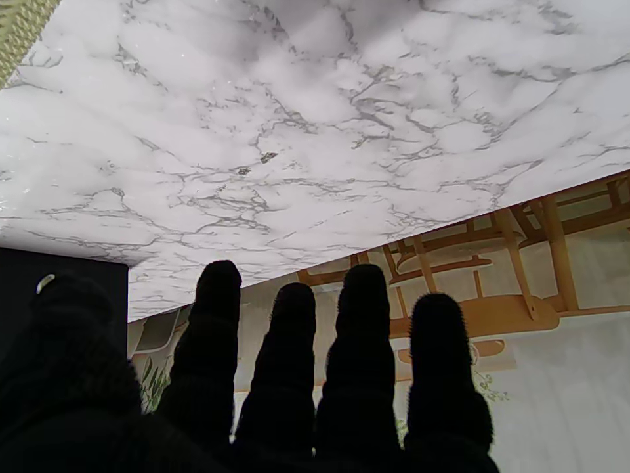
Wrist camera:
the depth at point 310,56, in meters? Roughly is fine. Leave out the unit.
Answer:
0.18
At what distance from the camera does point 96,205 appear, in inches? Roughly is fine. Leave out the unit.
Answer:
11
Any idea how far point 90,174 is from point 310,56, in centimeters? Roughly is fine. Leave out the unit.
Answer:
17
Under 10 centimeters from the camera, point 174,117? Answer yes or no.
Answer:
no
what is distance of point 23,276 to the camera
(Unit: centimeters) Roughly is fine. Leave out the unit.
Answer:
33
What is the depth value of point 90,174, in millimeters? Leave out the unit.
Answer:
237
